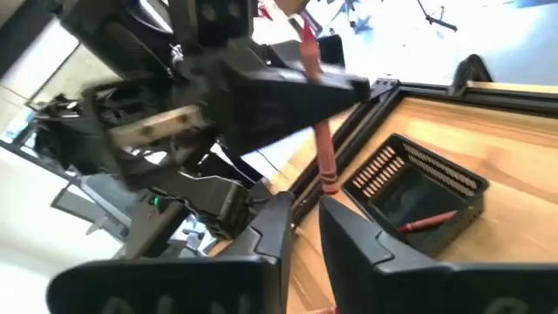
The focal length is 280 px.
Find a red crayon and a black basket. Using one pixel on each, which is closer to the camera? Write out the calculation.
Red crayon: at (421, 225), depth ≈ 34.2 cm
Black basket: at (407, 187), depth ≈ 39.5 cm
Comparison: 34.2 < 39.5
Closer to the camera: red crayon
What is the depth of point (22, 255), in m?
2.609
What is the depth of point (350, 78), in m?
0.125
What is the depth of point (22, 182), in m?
2.507
